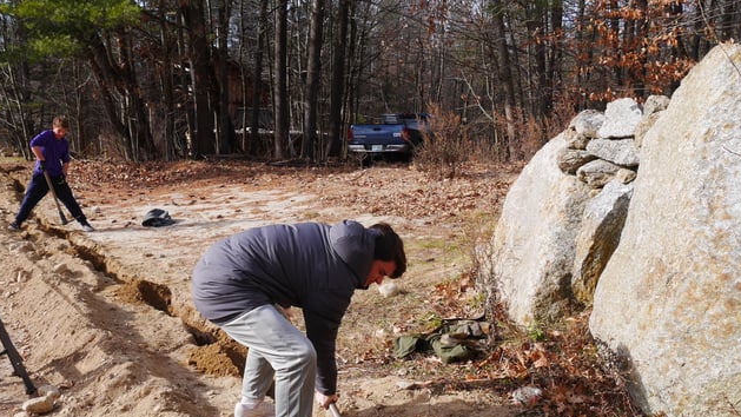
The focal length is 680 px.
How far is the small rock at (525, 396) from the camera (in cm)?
493.8
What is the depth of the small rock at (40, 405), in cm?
501.6
